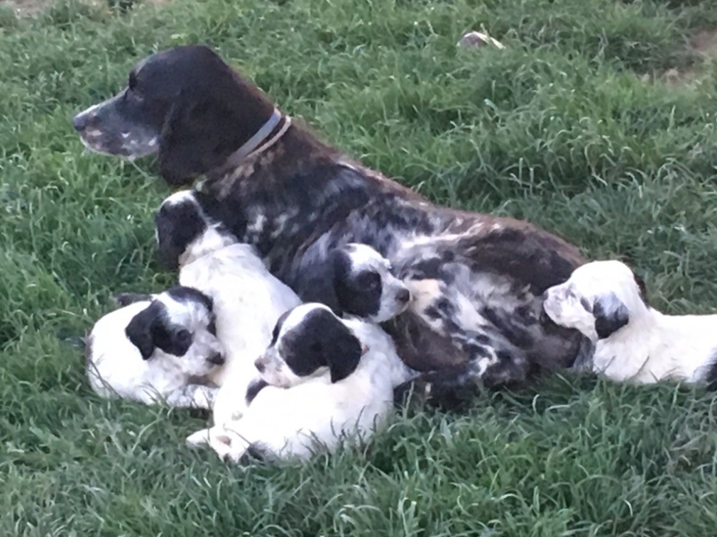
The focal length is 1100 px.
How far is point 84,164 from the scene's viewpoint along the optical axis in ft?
16.2

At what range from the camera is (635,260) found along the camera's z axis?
13.7 ft

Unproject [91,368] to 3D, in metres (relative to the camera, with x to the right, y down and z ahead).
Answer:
(-0.88, 0.33, 3.63)

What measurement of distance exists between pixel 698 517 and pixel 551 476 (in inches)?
15.1

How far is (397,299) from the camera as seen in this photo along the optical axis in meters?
3.36

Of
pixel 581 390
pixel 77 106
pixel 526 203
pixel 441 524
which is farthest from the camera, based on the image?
pixel 77 106

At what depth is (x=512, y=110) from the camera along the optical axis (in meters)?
5.11

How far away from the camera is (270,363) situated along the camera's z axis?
3154 mm

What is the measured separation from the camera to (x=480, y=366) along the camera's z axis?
11.0 ft

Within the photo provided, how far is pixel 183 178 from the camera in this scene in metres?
3.83

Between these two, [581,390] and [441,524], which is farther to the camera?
[581,390]

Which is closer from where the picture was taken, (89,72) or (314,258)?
(314,258)

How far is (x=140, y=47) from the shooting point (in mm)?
6092

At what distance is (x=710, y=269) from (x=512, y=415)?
3.95 feet

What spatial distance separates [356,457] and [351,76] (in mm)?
2950

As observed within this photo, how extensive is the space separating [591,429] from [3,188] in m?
2.87

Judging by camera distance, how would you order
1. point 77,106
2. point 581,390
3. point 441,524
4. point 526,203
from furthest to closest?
1. point 77,106
2. point 526,203
3. point 581,390
4. point 441,524

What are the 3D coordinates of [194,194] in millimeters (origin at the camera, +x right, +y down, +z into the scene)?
(-584, -265, 3902)

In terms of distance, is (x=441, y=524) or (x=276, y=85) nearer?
(x=441, y=524)

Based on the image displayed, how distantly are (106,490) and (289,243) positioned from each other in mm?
1109

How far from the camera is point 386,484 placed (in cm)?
298

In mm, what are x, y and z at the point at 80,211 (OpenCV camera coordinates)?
(-1171, -239, 4627)

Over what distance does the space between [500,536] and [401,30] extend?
3.75 meters
